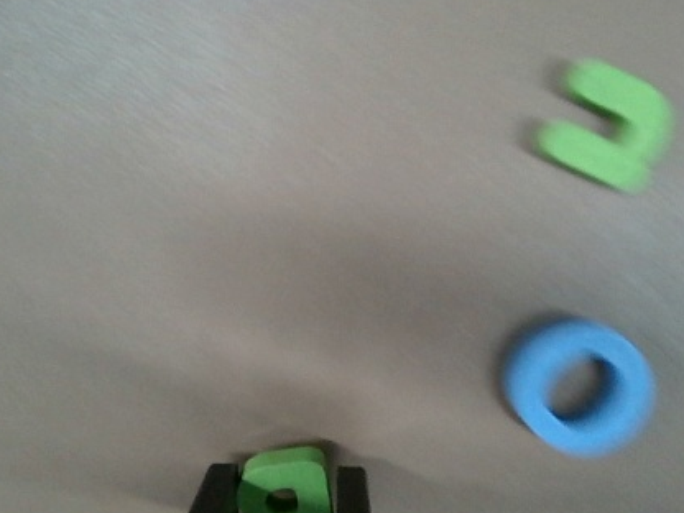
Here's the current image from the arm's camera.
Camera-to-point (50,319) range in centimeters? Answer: 15.8
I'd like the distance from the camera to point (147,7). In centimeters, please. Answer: 14.8
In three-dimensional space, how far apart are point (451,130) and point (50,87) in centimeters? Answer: 9.6
